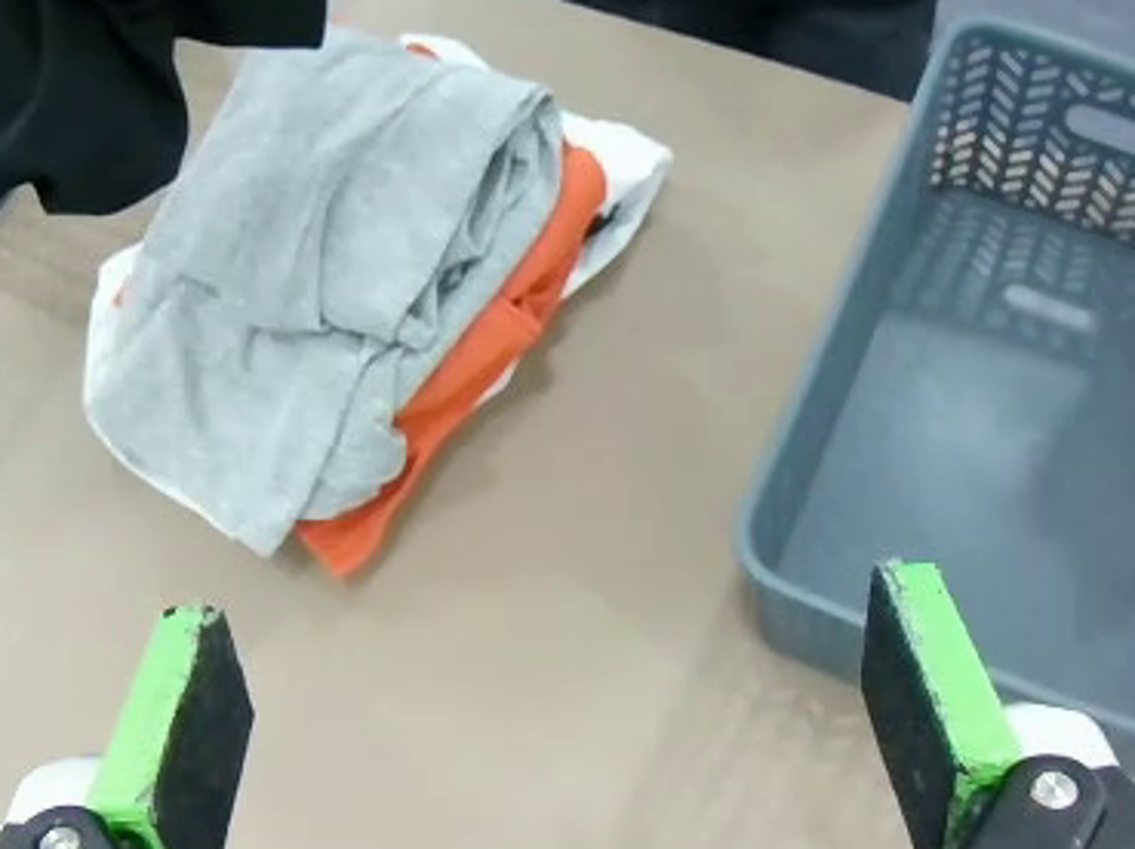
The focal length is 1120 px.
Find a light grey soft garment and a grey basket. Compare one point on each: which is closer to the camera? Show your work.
Light grey soft garment: pixel (361, 204), depth ~ 49.0 cm
Grey basket: pixel (1071, 398), depth ~ 54.1 cm
Depths: 49.0 < 54.1
Answer: light grey soft garment
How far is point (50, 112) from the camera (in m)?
0.341
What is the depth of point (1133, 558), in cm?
49.6
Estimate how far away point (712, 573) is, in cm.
51.9
